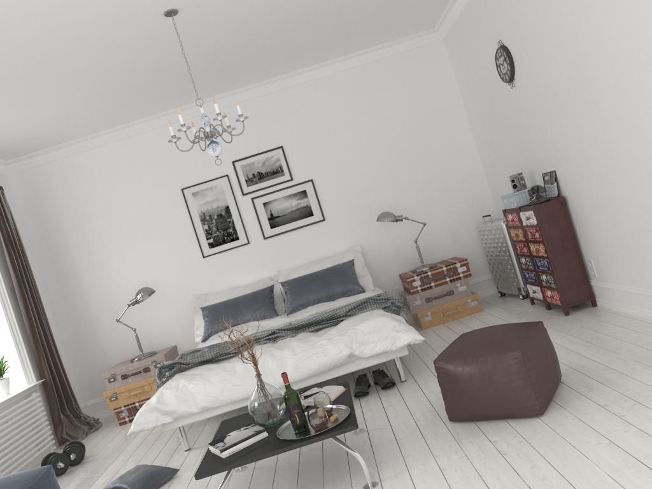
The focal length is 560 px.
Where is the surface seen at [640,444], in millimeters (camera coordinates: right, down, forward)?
(1303, 829, 2337)

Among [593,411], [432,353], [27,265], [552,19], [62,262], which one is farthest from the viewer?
[62,262]

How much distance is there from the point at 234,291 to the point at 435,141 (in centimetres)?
279

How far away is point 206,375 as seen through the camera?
4110 mm

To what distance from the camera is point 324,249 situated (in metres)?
6.35

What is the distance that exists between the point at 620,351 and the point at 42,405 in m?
5.15

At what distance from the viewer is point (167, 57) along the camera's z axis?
474 cm

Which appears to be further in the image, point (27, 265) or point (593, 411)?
point (27, 265)

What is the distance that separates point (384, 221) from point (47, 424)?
150 inches

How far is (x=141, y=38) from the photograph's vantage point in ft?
13.9

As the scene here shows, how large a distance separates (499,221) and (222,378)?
3154 millimetres

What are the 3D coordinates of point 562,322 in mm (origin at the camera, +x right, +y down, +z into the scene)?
(1854, 611, 4425)

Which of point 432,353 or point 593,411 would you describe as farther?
point 432,353

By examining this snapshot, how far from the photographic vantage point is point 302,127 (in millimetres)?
6324

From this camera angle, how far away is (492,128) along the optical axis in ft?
18.7

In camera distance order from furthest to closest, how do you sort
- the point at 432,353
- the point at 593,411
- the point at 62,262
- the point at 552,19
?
the point at 62,262
the point at 432,353
the point at 552,19
the point at 593,411

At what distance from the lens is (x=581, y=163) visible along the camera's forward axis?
4.16 m

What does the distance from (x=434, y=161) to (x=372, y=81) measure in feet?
3.74

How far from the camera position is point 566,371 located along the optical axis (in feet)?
11.1

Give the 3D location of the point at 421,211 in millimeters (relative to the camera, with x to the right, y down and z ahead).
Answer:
(1079, -369, 6360)

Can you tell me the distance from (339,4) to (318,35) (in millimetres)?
634

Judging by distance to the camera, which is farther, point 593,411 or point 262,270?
point 262,270

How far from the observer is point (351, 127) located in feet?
20.8
